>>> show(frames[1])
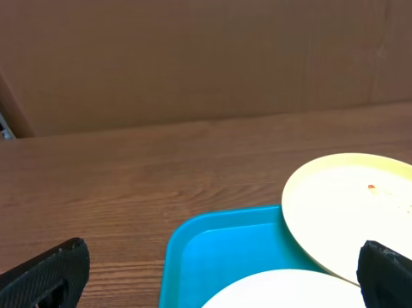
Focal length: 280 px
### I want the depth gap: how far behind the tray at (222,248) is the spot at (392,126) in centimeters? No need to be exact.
18 cm

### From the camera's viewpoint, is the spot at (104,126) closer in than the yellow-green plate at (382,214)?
No

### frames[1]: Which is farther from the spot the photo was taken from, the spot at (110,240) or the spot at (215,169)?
The spot at (215,169)

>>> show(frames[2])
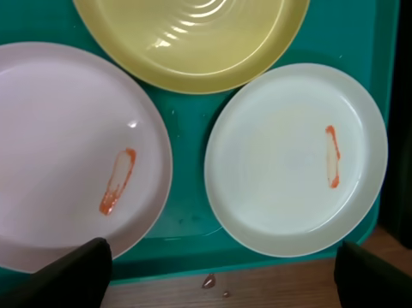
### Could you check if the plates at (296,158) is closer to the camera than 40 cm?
Yes

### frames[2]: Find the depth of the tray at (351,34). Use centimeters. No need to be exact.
26 cm

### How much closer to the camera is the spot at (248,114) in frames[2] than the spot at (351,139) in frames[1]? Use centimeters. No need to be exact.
21 cm

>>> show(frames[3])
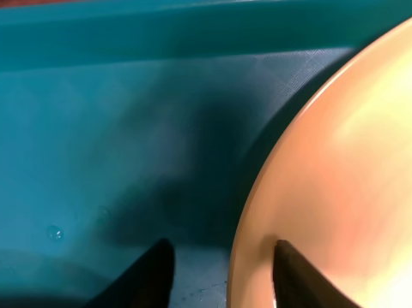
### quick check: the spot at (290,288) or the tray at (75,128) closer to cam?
The spot at (290,288)

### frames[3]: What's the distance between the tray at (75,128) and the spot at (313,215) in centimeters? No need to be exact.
9 cm

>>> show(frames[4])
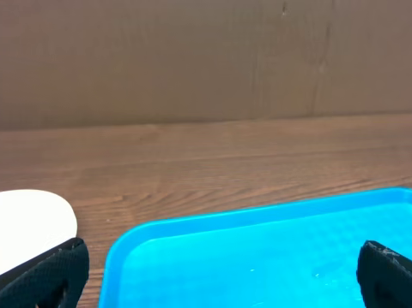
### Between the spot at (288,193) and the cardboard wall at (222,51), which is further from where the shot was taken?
The cardboard wall at (222,51)

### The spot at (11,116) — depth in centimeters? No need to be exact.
62 cm

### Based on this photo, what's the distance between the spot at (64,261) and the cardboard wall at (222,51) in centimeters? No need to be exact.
53 cm

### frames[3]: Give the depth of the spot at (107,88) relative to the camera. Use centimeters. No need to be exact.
10 cm

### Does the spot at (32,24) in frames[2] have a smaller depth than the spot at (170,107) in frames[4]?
Yes

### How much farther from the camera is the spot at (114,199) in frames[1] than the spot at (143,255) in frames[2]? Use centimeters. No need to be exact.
14 cm

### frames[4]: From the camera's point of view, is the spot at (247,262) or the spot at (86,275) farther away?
The spot at (247,262)

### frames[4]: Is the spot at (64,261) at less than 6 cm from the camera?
No

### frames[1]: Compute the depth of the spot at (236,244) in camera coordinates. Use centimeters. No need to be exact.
30 cm

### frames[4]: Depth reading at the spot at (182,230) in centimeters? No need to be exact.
33 cm

